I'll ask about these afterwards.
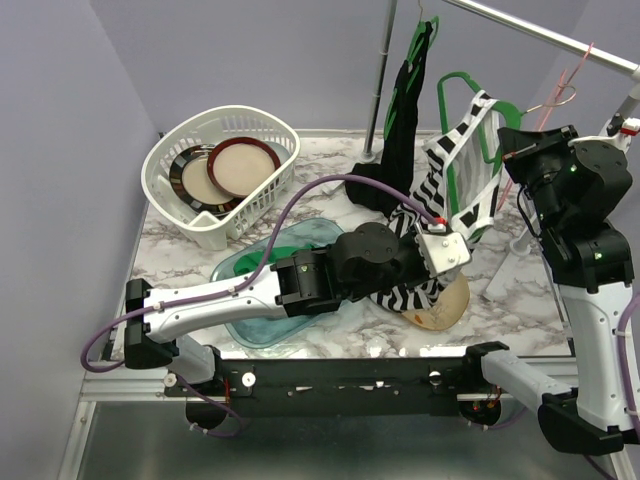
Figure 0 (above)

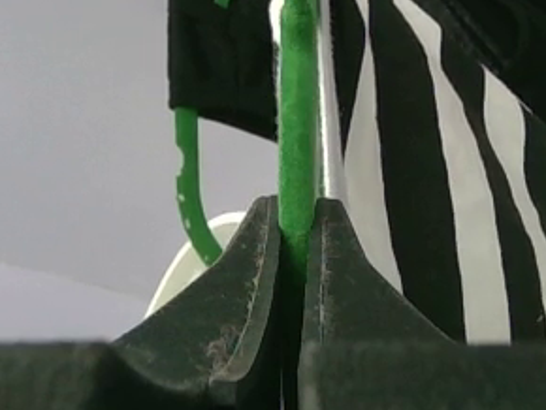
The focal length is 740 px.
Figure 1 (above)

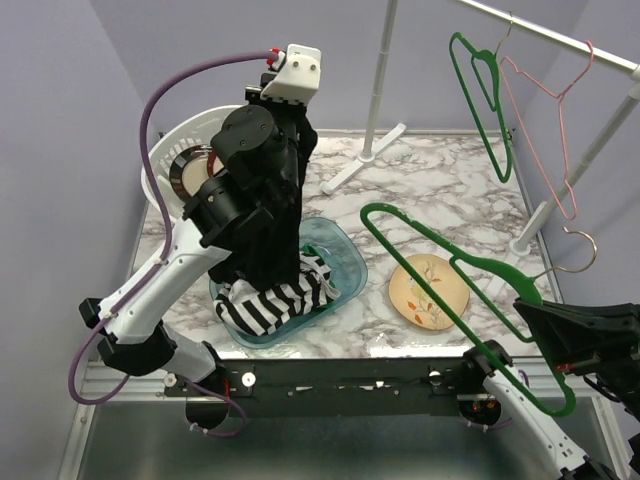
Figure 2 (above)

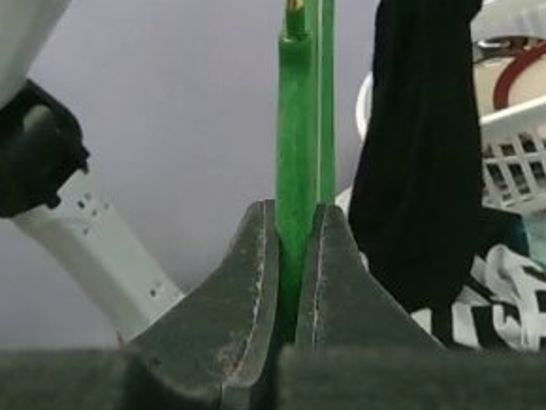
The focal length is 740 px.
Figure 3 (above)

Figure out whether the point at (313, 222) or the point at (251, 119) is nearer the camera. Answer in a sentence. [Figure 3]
Of the two, the point at (251, 119) and the point at (313, 222), the one nearest the camera is the point at (313, 222).

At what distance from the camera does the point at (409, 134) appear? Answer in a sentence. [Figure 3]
The point at (409, 134) appears at a camera distance of 55.3 centimetres.

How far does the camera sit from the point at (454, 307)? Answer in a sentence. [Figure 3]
The camera is separated from the point at (454, 307) by 61.9 centimetres.

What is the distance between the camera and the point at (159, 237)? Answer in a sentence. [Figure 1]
The distance between the lens and the point at (159, 237) is 103.7 centimetres.

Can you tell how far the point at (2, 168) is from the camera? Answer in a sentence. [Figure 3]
Relative to the camera, the point at (2, 168) sits at a depth of 58.6 centimetres.

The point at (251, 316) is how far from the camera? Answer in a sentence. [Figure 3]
The point at (251, 316) sits 9.1 centimetres from the camera.

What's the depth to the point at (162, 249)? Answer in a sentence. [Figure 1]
The depth of the point at (162, 249) is 106.0 centimetres.

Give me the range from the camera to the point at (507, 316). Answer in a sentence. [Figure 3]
Seen from the camera, the point at (507, 316) lies at a depth of 58.9 centimetres.

